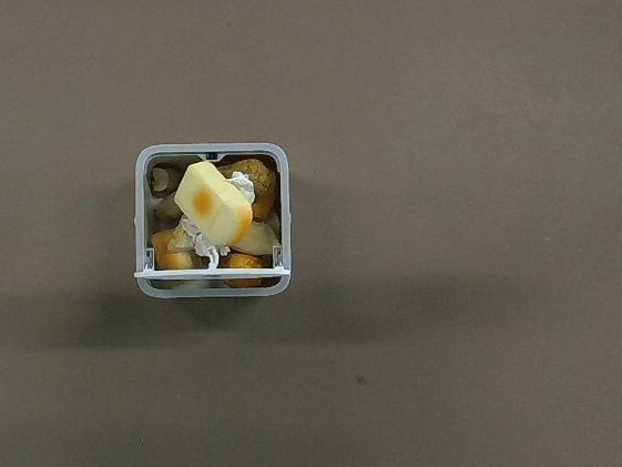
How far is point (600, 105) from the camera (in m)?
0.870
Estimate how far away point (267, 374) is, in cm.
83.9
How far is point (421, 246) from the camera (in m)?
0.850
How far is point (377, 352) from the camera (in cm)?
84.0
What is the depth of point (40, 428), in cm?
83.5
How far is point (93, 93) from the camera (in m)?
0.873
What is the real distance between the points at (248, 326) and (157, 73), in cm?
30.5
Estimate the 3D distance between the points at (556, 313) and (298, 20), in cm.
43.8
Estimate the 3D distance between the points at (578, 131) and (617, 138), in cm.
4.5
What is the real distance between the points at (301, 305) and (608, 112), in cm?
41.7
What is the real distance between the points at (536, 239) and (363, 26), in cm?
31.0
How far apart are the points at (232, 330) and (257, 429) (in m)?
0.111
